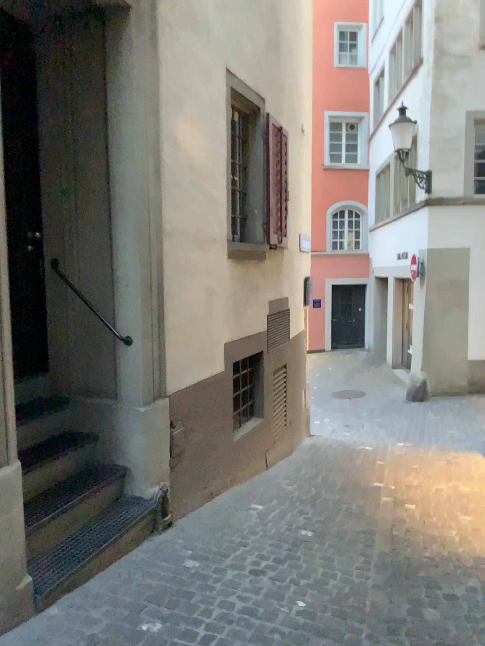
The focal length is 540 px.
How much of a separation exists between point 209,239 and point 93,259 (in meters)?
1.05

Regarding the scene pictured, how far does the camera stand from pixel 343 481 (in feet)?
15.6

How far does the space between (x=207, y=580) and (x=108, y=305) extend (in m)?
1.71

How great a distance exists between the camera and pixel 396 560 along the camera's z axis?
3232mm

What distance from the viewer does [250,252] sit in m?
4.91

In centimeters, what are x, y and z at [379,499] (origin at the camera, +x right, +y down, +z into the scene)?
(112, 150, 436)

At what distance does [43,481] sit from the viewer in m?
2.96

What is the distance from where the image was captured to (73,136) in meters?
3.36

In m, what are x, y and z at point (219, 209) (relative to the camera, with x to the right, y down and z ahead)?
(-0.18, -0.86, 4.34)

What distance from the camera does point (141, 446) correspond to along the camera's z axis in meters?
3.32

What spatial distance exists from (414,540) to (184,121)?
324 cm

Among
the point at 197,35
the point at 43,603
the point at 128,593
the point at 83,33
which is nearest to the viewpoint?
the point at 43,603

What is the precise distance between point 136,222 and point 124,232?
0.35 feet

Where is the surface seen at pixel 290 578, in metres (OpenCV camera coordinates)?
(0.26, 1.42, 2.89)

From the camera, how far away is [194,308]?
3.91 metres

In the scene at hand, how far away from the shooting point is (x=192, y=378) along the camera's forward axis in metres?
3.90

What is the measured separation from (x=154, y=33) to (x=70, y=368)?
2124 mm

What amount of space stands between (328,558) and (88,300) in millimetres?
2162

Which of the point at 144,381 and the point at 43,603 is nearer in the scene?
the point at 43,603

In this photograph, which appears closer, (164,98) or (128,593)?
(128,593)

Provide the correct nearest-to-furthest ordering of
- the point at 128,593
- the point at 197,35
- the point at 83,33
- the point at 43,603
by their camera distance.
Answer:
the point at 43,603
the point at 128,593
the point at 83,33
the point at 197,35

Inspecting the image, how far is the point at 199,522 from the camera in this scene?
3562 millimetres
